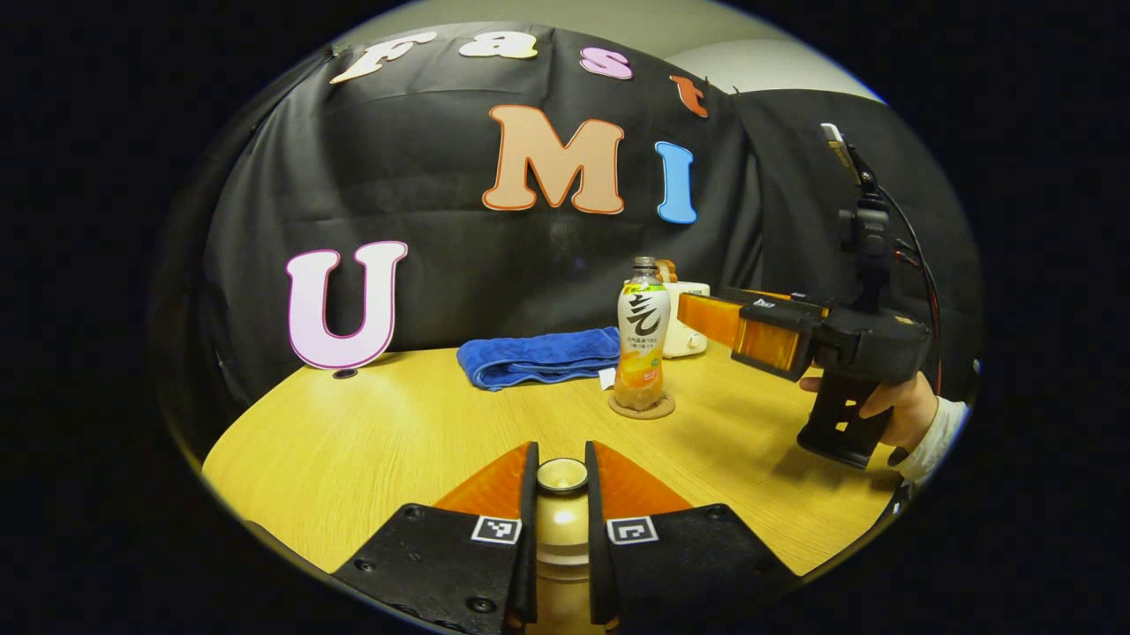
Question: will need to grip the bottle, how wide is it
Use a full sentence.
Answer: Width-wise, the bottle comes in at 5.1 cm.

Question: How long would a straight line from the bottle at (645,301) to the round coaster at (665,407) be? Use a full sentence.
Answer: The 3D distance between the bottle at (645,301) and the round coaster at (665,407) comes to 16.2 cm.

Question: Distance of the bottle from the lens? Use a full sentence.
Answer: The bottle lies at roughly 28.6 cm from the camera.

